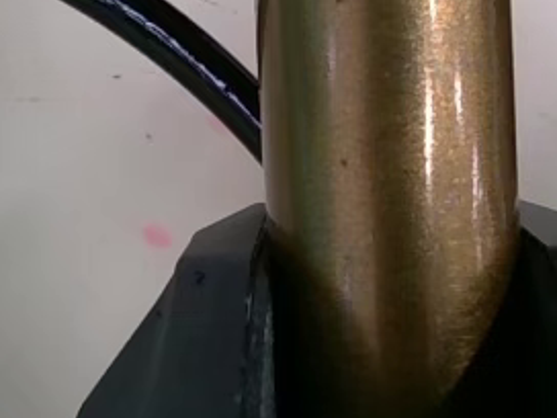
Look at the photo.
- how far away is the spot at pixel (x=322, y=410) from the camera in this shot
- 7.6 cm
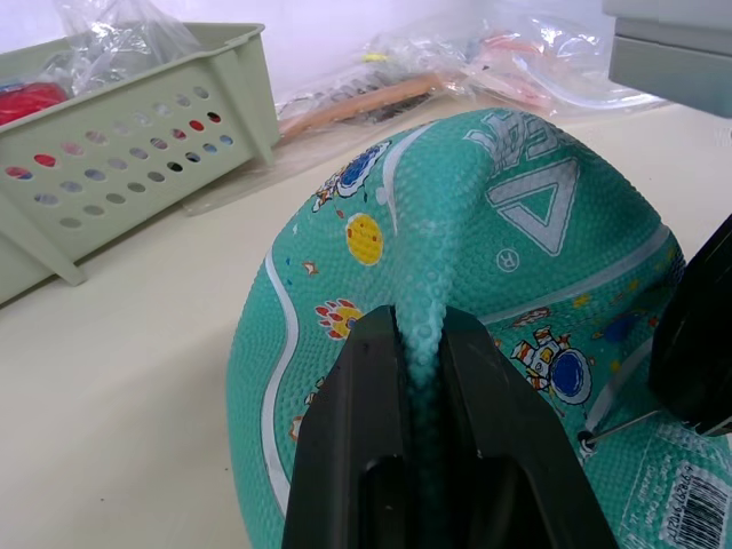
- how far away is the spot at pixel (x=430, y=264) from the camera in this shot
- 8.0 cm
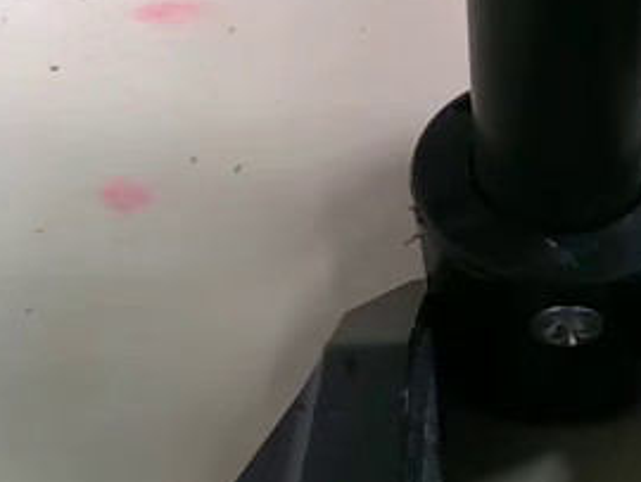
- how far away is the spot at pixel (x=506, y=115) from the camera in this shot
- 7.6 cm
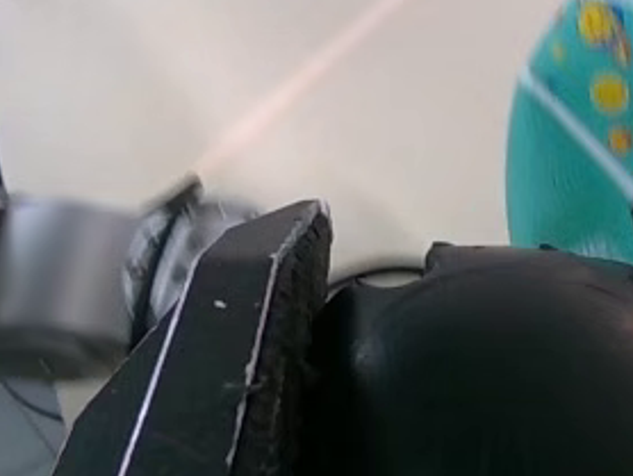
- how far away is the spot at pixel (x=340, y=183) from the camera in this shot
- 45.0 cm
